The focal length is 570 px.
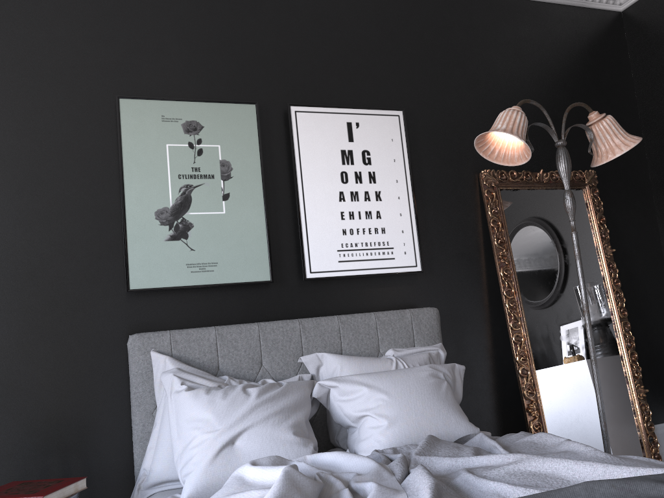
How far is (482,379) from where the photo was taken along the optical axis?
3.69 m

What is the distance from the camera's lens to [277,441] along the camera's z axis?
241 cm

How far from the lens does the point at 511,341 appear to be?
3.67 metres

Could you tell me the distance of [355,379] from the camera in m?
2.81

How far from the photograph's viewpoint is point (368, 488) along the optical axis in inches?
69.4

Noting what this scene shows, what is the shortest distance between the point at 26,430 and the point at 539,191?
11.3 feet

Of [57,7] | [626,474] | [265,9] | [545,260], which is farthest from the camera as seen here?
[545,260]

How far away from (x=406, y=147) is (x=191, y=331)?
1783 millimetres

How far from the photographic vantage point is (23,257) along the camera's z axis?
2909mm

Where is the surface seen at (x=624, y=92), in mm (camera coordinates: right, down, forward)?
(2294, -1317, 4504)

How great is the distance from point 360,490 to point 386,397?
91 centimetres

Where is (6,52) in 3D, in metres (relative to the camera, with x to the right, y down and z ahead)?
(-1.71, -1.09, 3.03)

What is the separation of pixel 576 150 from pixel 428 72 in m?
1.28

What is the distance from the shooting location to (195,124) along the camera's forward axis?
3259 millimetres

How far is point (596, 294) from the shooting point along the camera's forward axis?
398 cm

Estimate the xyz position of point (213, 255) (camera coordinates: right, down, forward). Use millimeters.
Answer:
(-658, -30, 3180)

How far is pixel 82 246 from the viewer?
9.87 ft

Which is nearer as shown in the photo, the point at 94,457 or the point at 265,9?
the point at 94,457

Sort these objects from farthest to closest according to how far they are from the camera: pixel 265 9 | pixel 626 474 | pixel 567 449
1. pixel 265 9
2. pixel 567 449
3. pixel 626 474

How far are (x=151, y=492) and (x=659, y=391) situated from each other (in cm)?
356

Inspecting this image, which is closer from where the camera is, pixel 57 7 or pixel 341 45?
pixel 57 7

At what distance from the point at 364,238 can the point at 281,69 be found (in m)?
1.16

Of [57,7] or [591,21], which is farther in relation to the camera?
[591,21]
